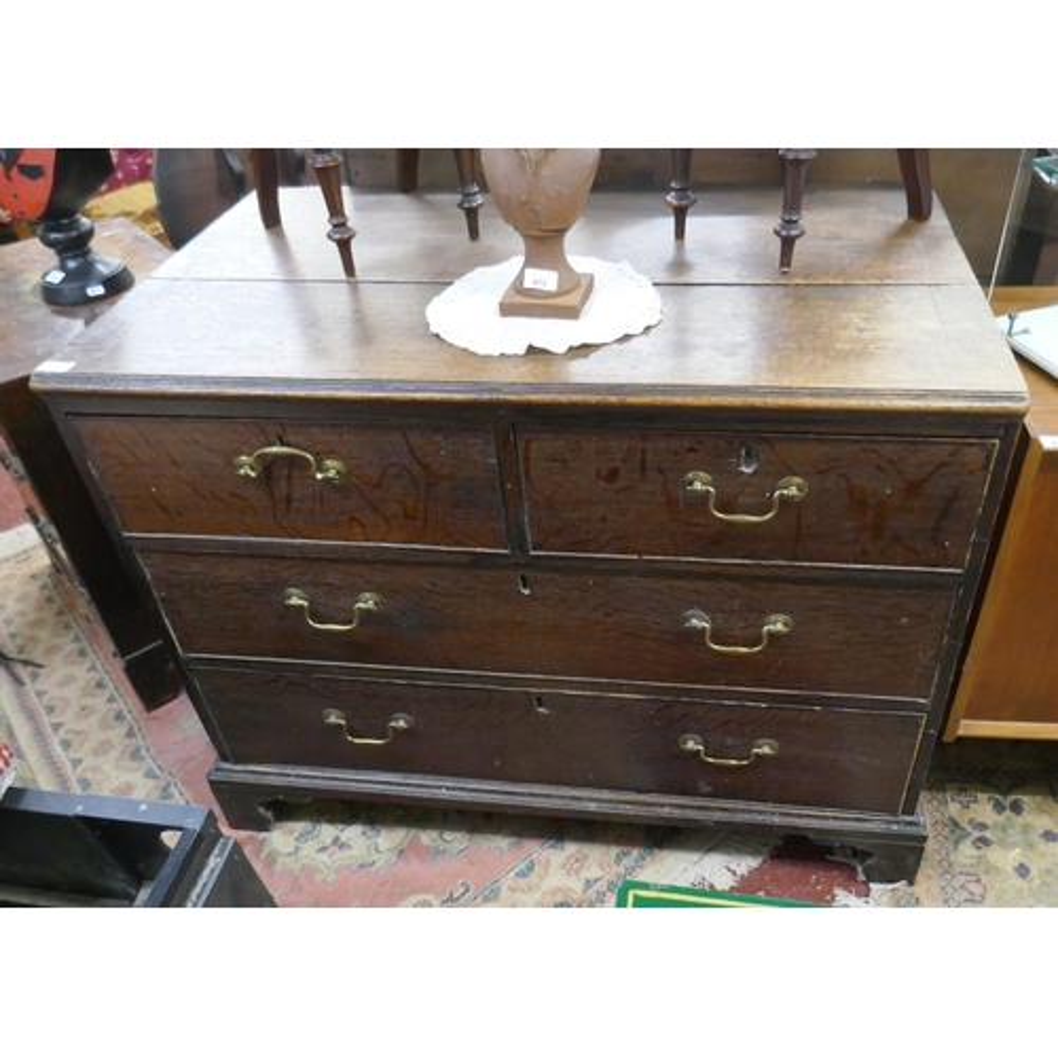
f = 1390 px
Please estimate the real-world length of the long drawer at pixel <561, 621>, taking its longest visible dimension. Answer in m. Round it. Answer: 0.9 metres
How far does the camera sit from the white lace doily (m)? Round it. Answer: 1.5 metres
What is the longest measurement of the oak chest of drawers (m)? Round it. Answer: 1.0 metres
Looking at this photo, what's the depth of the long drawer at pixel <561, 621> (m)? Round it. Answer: 1.6 metres
